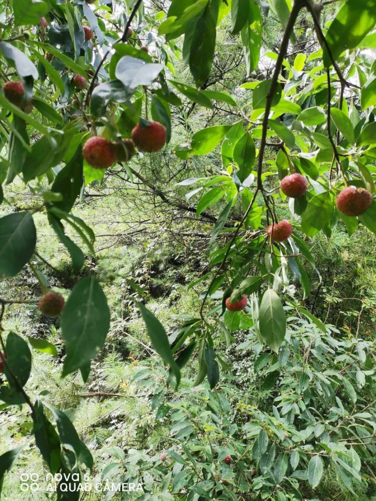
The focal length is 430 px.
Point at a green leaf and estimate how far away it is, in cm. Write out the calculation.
Location: (84, 323)
Endpoints: (76, 369), (92, 276)
Size in pixels = √((92 − 76)² + (369 − 276)²) = 94 px
True size ≈ 6.8 cm
Depth = focal length × true size / size in pixels = 430 × 6.8 / 94 = 31.1 cm
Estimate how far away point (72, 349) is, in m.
0.297
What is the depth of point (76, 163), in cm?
42.4
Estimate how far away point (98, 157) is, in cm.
38.1
